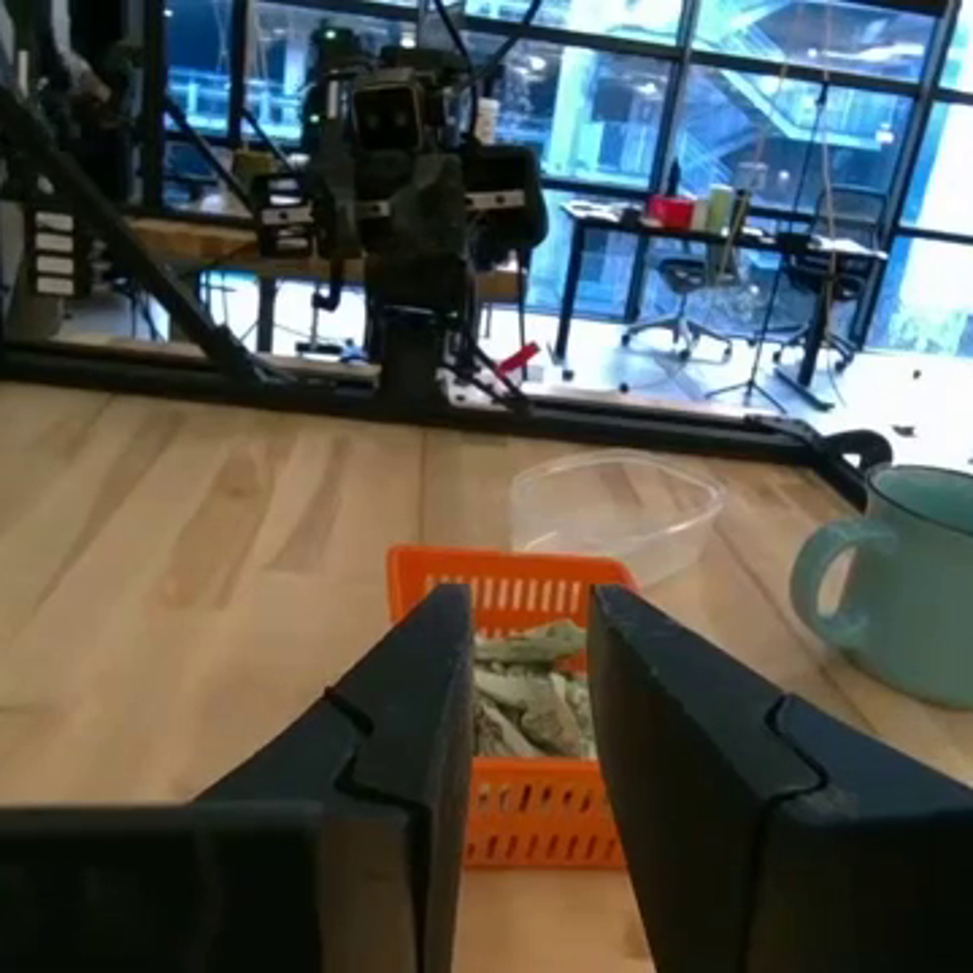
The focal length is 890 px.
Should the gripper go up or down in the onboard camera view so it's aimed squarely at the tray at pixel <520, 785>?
down

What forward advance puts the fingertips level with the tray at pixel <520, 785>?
137 mm

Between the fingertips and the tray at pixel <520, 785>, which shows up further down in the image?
the tray at pixel <520, 785>

